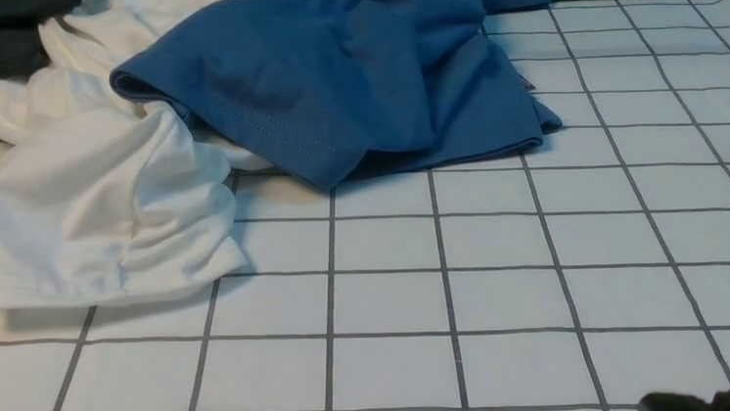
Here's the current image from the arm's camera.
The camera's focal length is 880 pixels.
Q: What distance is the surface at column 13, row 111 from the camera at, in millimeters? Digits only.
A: 462
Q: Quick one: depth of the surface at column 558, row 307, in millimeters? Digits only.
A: 366
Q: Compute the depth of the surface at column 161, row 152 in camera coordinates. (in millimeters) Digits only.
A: 389
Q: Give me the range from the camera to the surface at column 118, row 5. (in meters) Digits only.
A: 0.50
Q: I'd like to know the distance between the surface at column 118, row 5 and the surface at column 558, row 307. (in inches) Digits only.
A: 12
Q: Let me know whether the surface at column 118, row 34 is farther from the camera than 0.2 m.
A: Yes
